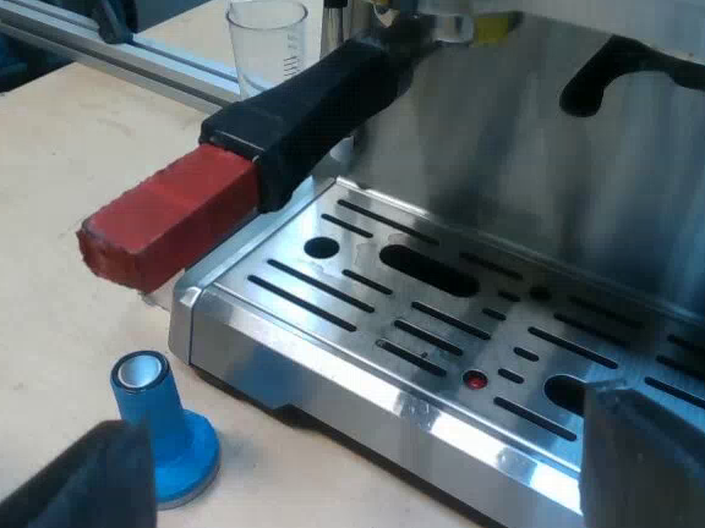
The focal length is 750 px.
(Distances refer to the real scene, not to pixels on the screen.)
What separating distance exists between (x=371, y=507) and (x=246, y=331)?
101 mm

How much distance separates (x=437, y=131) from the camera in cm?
38.9

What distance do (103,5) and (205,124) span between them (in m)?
0.506

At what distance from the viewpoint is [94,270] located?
19.6 centimetres

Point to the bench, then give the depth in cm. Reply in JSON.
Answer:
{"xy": [23, 163], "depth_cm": 56.5}

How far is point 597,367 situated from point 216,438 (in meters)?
0.183

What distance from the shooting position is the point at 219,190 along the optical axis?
0.202 meters

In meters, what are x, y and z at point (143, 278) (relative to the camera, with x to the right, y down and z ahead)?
(-0.052, 0.004, 0.187)

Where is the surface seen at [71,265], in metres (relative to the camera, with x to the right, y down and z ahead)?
(-0.178, 0.001, 0.477)

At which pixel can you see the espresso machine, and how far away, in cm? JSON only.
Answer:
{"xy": [635, 224], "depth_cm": 35.1}

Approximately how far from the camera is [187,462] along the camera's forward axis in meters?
0.344

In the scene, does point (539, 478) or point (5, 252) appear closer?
point (539, 478)

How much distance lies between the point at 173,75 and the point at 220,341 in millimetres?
331

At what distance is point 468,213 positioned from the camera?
40.5 centimetres

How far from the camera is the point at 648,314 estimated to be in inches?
14.15

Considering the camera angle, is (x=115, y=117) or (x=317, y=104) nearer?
(x=317, y=104)

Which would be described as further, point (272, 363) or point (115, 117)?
point (115, 117)

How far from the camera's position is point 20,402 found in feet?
1.291

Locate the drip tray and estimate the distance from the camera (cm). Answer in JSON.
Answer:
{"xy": [440, 334], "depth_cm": 35.0}

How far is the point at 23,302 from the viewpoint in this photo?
45.2cm
